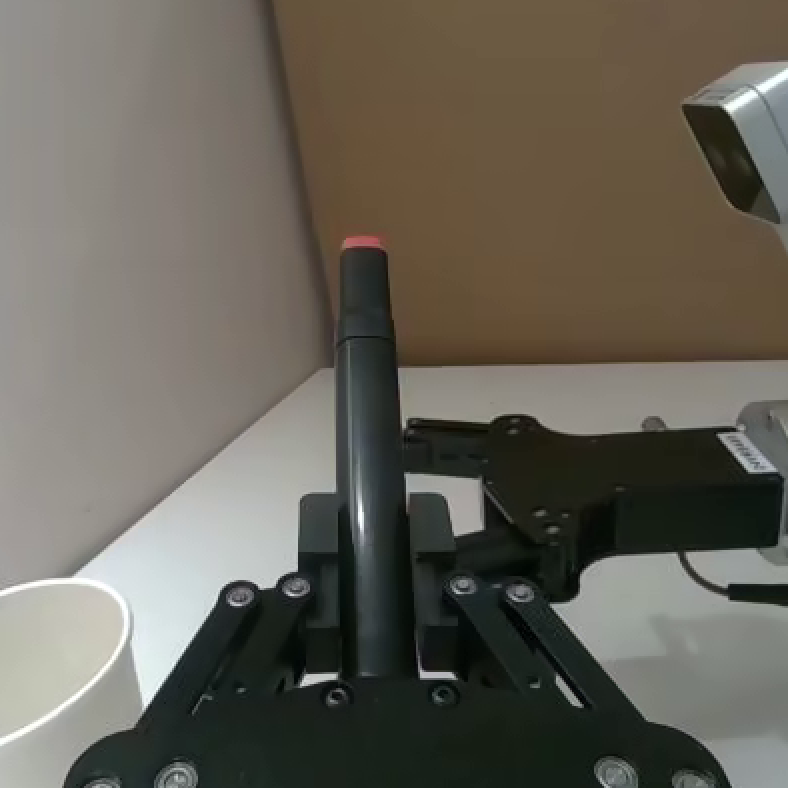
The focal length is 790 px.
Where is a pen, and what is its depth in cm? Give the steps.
Position in the image: (371, 391)
Edge pixels: (336, 459), (402, 456)
Span in the image = sqrt((402 - 336)^2 + (459 - 456)^2) = 66 px
Actual span ≈ 1.5 cm
Depth = focal length * actual span / span in the image = 790 * 1.5 / 66 = 18.0 cm
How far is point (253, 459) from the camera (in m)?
0.654
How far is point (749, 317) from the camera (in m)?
0.680
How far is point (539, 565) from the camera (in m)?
0.242
